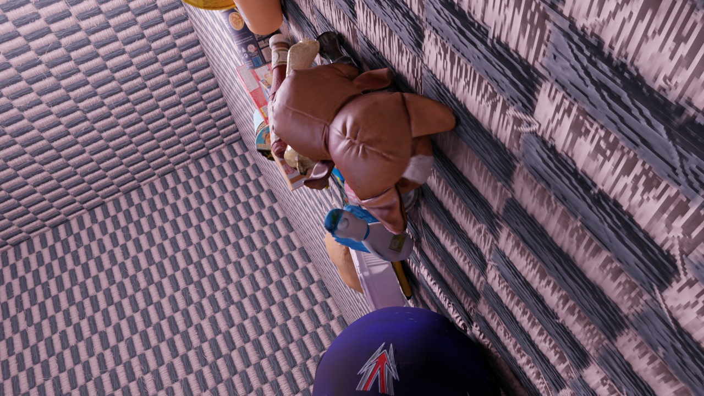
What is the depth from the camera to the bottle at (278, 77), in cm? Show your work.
Edge pixels: (280, 33), (276, 156)
Physical size across the line of sight ≈ 19.8 cm
Size in pixels = √((280 − 276)² + (156 − 33)²) = 123 px
Focal length ≈ 500 px
Distance from the camera = focal length × physical size / size in pixels = 500 × 19.8 / 123 = 80.5 cm
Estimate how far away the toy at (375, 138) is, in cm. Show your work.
Edge pixels: (294, 71), (401, 232)
Physical size across the line of sight ≈ 19.0 cm
Size in pixels = √((401 − 294)² + (232 − 71)²) = 193 px
Distance from the camera = focal length × physical size / size in pixels = 500 × 19.0 / 193 = 49.2 cm
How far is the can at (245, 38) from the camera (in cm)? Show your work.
Edge pixels: (234, 7), (262, 66)
Physical size across the line of sight ≈ 11.5 cm
Size in pixels = √((262 − 234)² + (66 − 7)²) = 65 px
Distance from the camera = focal length × physical size / size in pixels = 500 × 11.5 / 65 = 88.5 cm
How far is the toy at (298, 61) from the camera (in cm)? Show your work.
Edge pixels: (305, 39), (300, 174)
Physical size across the line of sight ≈ 16.1 cm
Size in pixels = √((305 − 300)² + (174 − 39)²) = 135 px
Distance from the camera = focal length × physical size / size in pixels = 500 × 16.1 / 135 = 59.6 cm
